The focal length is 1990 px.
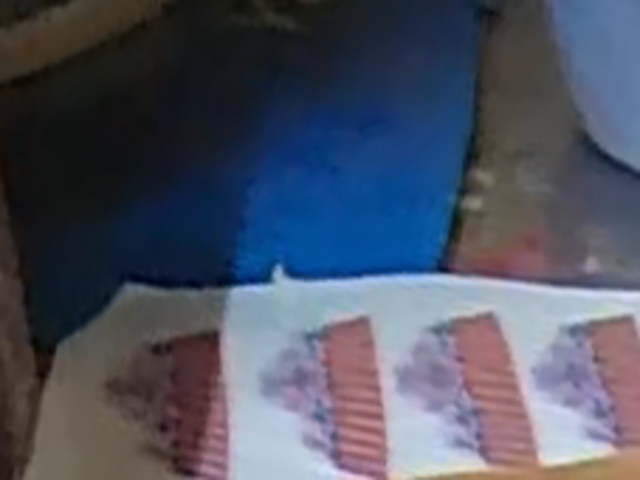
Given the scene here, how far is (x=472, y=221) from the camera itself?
2.190 ft

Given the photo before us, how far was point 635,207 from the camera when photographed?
2.195ft

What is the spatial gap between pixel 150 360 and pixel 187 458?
0.150 ft

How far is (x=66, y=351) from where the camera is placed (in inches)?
24.48

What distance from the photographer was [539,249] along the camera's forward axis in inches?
25.45

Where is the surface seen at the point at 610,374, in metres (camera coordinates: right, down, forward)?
(0.086, 0.040, 0.589)

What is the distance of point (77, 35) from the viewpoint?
608 mm

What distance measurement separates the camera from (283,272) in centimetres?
63.6

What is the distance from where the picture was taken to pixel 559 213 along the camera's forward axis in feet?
2.17

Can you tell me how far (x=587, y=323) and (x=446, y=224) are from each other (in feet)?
0.27

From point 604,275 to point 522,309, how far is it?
0.03 meters

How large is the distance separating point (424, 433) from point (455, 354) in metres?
0.03

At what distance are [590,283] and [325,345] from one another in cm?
8.7

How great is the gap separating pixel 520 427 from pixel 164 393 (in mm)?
104

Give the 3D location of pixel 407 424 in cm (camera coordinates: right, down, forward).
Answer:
(2.6, 5.4, 58.5)

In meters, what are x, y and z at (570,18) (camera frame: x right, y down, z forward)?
(0.078, -0.068, 0.611)

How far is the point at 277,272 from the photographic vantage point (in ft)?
2.08

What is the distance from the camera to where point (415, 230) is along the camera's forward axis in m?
0.66
